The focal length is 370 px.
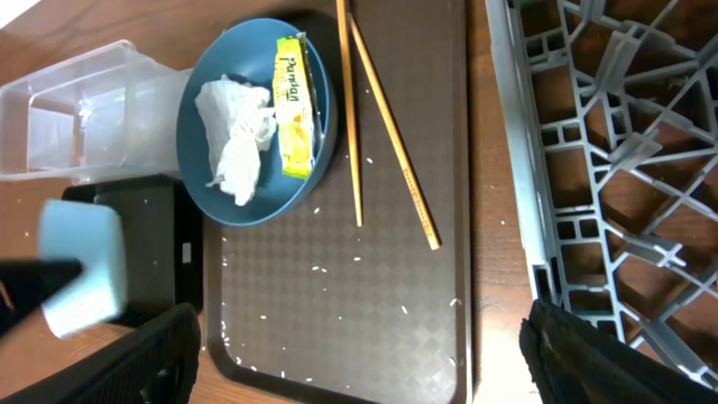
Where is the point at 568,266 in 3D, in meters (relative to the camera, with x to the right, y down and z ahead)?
(0.150, 0.047, 0.255)

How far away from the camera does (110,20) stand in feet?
1.86

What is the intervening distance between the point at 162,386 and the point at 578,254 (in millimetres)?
261

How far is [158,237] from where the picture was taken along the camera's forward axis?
47.9cm

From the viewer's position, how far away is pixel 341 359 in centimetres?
34.3

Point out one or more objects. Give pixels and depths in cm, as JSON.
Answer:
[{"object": "bowl", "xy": [99, 236], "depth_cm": 29.7}]

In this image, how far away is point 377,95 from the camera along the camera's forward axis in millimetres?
331

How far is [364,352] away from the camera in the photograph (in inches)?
13.06

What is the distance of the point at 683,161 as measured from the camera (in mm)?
226

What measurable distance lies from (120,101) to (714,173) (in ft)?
2.16

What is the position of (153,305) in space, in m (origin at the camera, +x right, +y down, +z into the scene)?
(-0.270, 0.141, 0.482)

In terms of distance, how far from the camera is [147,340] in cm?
7.7

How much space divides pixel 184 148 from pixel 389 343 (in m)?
0.29

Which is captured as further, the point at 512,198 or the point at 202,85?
the point at 202,85

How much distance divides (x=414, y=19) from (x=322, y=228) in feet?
0.68

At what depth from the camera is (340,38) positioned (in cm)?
34.5

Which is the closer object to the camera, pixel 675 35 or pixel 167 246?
pixel 675 35
